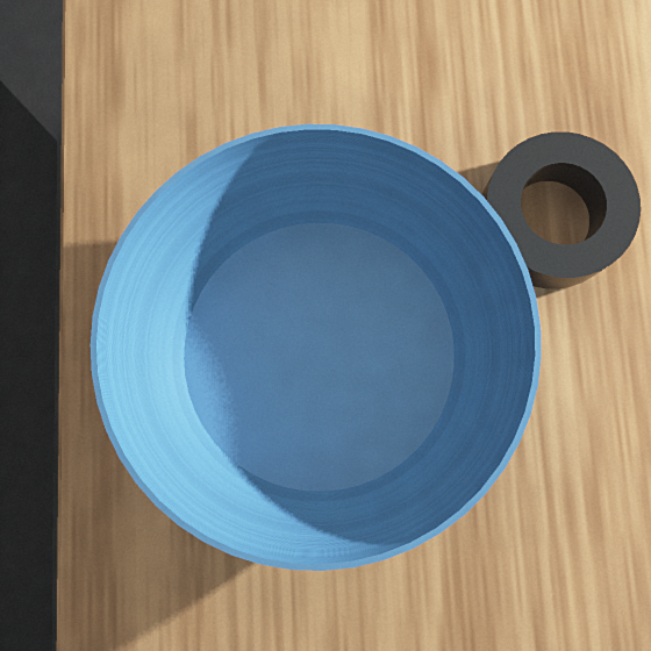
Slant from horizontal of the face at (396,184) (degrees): 67
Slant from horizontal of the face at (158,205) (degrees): 80
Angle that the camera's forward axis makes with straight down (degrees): 9
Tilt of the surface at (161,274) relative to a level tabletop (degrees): 64
